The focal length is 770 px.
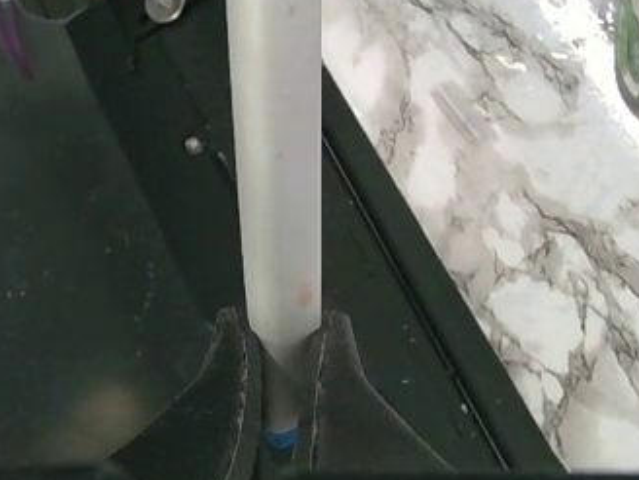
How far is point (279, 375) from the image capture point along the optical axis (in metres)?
0.108

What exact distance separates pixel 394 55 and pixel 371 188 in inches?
3.21

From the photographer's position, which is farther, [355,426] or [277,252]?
[277,252]

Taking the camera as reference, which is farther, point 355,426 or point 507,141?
point 507,141

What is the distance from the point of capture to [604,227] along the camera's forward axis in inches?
16.31

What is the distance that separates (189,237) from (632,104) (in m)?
0.279

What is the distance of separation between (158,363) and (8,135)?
0.207 meters

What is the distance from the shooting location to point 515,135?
43.4 centimetres

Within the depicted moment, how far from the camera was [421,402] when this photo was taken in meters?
0.444

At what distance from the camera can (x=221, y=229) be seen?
494 mm

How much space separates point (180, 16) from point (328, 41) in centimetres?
10.7

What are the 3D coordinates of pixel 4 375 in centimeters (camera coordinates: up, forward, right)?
(-9.7, 54.8, -22.5)

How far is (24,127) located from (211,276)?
0.189 metres

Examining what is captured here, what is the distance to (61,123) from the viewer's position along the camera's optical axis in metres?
0.544

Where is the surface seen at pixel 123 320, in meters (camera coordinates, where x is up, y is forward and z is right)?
(-0.054, 0.516, -0.131)

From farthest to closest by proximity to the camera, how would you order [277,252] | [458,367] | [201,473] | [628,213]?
1. [458,367]
2. [628,213]
3. [277,252]
4. [201,473]

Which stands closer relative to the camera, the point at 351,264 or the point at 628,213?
the point at 628,213

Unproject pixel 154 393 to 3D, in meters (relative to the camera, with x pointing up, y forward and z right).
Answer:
(-0.100, 0.504, -0.108)

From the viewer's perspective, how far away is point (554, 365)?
1.376 feet

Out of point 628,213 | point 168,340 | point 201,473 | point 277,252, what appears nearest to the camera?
point 201,473

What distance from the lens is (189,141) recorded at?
50.3cm

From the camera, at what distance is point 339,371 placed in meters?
0.108

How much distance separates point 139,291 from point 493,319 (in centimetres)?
23.3
